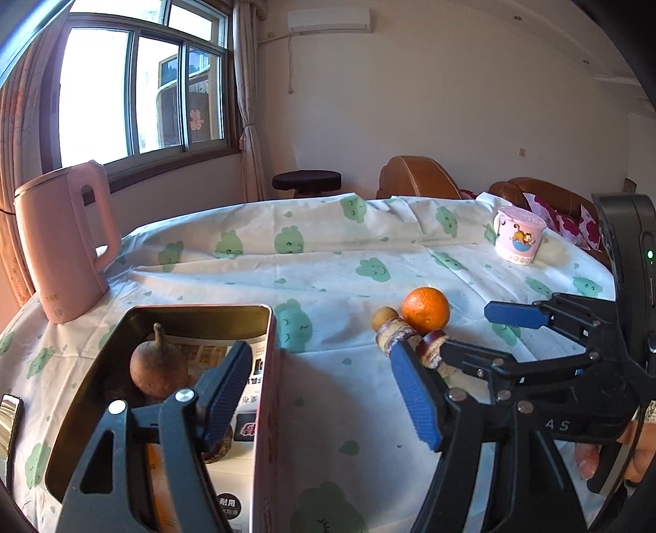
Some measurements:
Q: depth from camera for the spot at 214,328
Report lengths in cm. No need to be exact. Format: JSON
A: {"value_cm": 21}
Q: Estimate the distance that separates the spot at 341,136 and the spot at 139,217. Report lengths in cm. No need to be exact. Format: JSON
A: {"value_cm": 190}
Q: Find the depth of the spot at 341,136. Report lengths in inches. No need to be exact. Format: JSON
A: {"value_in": 83}
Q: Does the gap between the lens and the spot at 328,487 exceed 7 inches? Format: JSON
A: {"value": false}
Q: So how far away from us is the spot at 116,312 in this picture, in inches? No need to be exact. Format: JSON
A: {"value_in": 10}
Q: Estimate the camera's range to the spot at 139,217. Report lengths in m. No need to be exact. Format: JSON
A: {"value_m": 1.04}
